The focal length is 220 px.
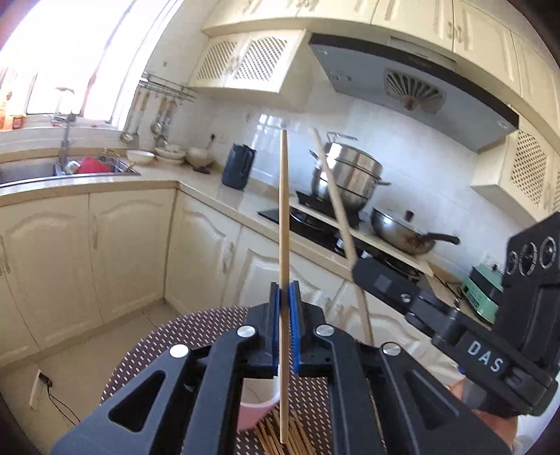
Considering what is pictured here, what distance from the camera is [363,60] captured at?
591mm

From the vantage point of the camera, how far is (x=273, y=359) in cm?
6.5

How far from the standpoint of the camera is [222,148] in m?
1.442

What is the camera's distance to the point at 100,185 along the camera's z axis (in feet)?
1.749

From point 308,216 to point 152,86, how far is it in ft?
3.972

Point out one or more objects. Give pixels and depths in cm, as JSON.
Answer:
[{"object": "pink cup", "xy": [254, 408], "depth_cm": 15.8}, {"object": "upright stick", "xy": [284, 210], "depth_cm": 14.8}]

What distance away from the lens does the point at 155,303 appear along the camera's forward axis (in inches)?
41.02

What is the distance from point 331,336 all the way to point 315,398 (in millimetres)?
313

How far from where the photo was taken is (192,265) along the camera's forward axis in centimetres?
92.6

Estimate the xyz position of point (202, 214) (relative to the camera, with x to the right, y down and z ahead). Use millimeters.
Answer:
(-326, -80, 840)

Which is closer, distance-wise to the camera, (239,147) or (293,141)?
(239,147)

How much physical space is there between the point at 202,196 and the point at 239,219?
20.7 cm

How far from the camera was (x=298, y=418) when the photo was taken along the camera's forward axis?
23.4cm

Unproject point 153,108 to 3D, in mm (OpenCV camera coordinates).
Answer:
(-798, -785, 998)

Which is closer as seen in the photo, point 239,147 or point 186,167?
point 239,147

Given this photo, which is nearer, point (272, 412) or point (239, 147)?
point (272, 412)

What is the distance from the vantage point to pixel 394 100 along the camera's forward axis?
82.0 cm

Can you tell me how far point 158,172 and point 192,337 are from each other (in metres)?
0.846
